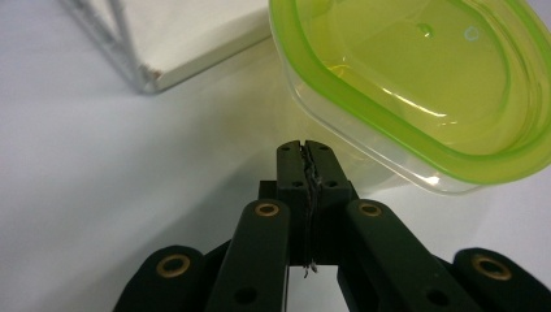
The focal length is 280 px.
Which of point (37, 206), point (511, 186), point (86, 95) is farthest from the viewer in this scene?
point (511, 186)

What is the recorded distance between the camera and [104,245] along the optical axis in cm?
9.9

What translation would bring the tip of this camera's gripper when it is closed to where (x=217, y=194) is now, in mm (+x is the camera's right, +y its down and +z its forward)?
(-33, 8, 2)

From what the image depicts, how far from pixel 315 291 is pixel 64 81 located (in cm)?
13.6

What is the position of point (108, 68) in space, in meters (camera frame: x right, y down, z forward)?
(-0.076, -0.040, 0.127)

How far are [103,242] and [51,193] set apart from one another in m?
0.027

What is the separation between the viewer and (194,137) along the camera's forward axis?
123 millimetres

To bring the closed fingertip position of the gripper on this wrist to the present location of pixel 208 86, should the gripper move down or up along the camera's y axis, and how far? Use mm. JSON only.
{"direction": "up", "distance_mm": 41}

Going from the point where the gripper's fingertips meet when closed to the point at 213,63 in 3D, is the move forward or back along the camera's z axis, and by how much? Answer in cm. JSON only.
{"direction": "forward", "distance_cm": 2.5}

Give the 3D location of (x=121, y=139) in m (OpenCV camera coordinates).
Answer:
(-0.063, -0.007, 0.115)

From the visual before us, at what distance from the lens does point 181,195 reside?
11.2cm

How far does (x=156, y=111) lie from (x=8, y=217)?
0.207 feet

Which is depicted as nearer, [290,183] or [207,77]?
[290,183]

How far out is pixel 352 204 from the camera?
0.228 feet

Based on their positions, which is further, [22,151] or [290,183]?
[22,151]

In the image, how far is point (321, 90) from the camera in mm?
83

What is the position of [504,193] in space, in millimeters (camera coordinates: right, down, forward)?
(122, 20, 149)

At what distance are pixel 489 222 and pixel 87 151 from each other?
185mm

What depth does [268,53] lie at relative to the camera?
15.2cm

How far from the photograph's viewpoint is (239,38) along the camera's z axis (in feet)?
0.452

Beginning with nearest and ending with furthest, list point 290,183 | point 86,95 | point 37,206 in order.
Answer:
point 290,183, point 37,206, point 86,95

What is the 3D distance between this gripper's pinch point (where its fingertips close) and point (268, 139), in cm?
2.6

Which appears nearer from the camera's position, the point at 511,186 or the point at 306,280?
the point at 306,280

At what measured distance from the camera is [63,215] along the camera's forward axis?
0.327 feet

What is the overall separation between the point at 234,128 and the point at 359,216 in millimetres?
79

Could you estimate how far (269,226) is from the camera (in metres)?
0.061

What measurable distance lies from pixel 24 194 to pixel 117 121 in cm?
4.1
